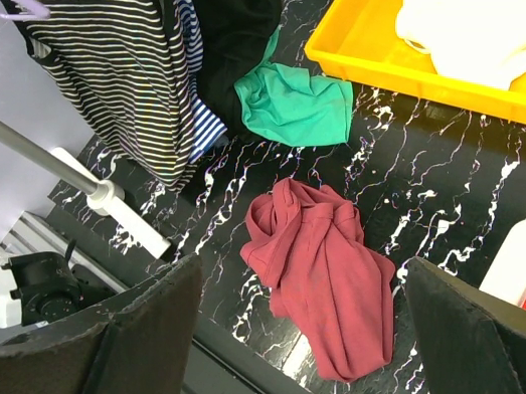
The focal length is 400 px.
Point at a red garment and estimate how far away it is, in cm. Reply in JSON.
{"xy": [306, 251], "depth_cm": 47.2}
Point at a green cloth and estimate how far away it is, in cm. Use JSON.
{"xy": [293, 108], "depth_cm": 60.9}
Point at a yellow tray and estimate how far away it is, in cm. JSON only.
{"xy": [355, 44], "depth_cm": 64.4}
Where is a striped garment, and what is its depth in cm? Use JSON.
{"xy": [110, 47], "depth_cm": 52.0}
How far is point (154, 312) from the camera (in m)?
0.105
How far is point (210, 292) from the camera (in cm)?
55.8
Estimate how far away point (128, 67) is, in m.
0.541
